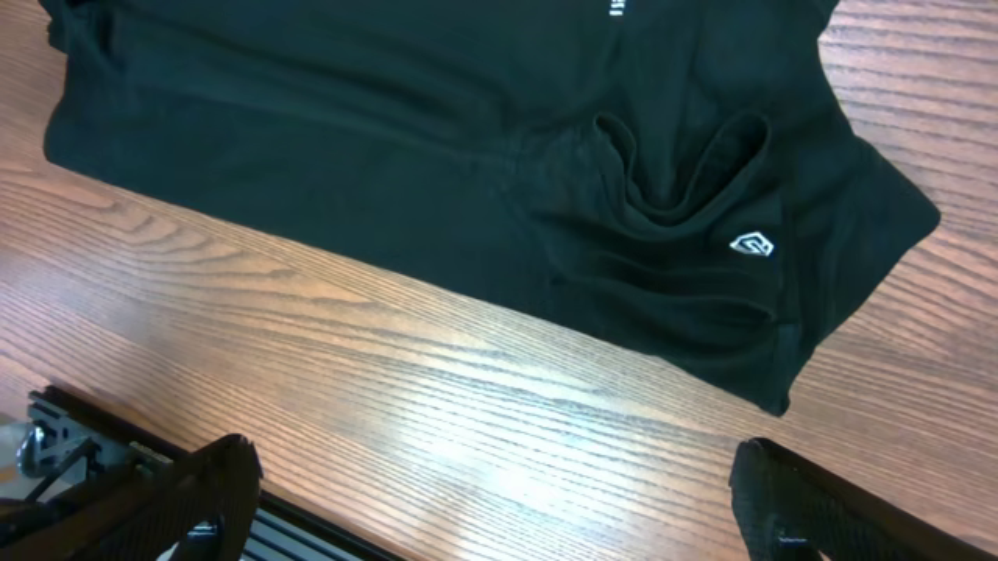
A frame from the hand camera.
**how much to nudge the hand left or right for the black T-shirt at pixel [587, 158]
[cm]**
About 5.5cm right, I think.

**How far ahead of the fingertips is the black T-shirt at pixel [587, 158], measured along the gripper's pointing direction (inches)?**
The black T-shirt at pixel [587, 158]: 9.5in.

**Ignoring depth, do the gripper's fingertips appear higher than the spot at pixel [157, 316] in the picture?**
No.

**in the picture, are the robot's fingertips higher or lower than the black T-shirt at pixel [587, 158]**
In the picture, the robot's fingertips appear lower than the black T-shirt at pixel [587, 158].

